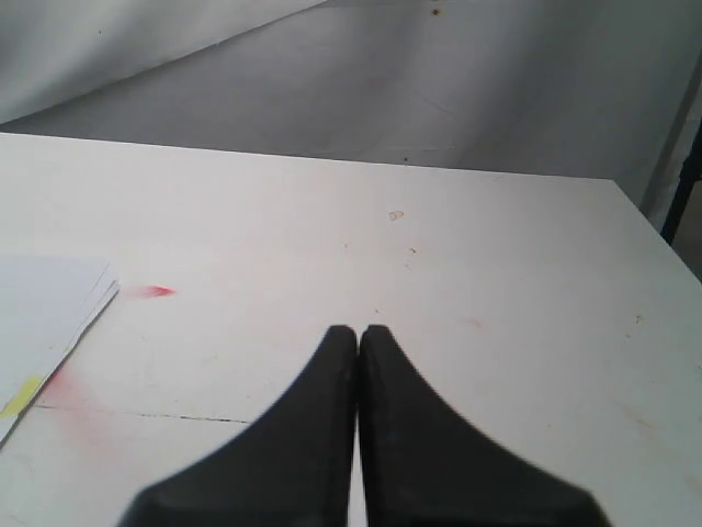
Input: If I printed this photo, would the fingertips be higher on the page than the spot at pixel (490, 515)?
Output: yes
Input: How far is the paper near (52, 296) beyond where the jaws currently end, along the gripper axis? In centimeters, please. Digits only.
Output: 27.4
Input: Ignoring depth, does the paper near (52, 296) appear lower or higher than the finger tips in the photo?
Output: higher
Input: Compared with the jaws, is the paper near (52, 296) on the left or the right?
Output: left
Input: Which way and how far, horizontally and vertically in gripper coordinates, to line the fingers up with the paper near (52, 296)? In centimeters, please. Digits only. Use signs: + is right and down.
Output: (-22.4, 11.0)
